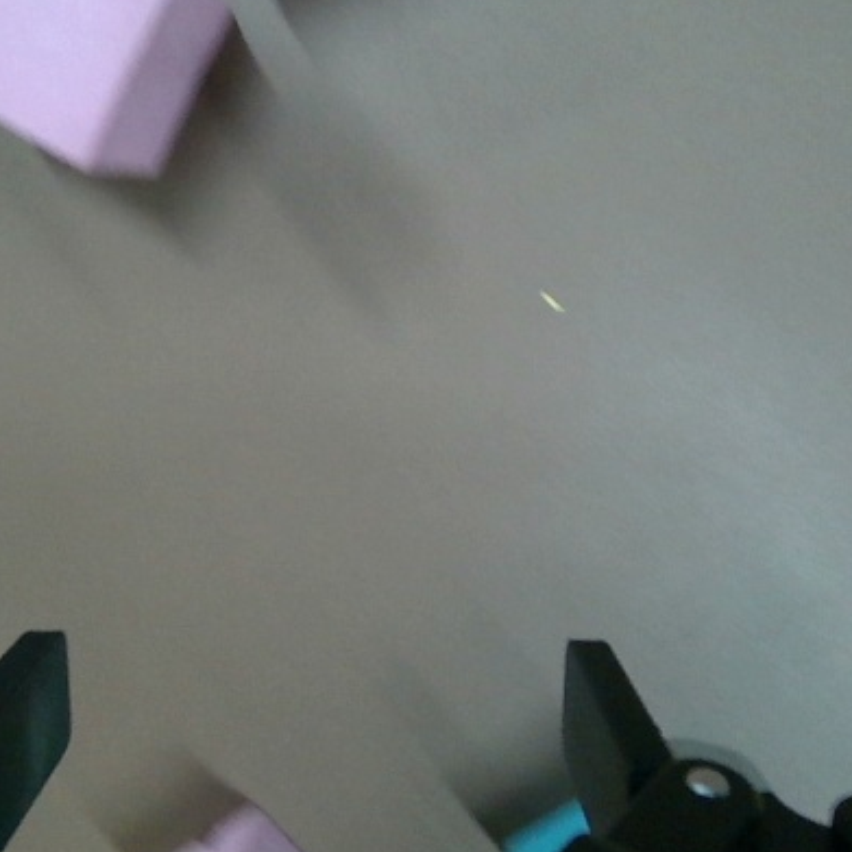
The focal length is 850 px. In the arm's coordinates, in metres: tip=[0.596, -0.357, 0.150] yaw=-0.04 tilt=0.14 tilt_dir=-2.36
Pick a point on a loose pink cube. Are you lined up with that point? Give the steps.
Loose pink cube: at (68, 22)
Going straight down, the gripper lands at: (381, 453)
Error right in the image ≈ -0.081 m
Error up in the image ≈ 0.144 m
Image right, in the arm's axes = (cos(yaw), sin(yaw)) = (cos(-0.04), sin(-0.04)) = (0.999, -0.040)
Image up, in the arm's axes = (-sin(yaw), cos(yaw)) = (0.040, 0.999)
Move = error right · image right + error up · image up = -0.081 · (0.999, -0.040) + 0.144 · (0.040, 0.999) = (-0.075, 0.147) m
Goal = tip + move = (0.596, -0.357) + (-0.075, 0.147) = (0.521, -0.210) m
Distance to move = √((-0.075)² + 0.147²) = 0.165 m
Lined up (within 0.02 m)? 0.165 ≥ 0.02, so no
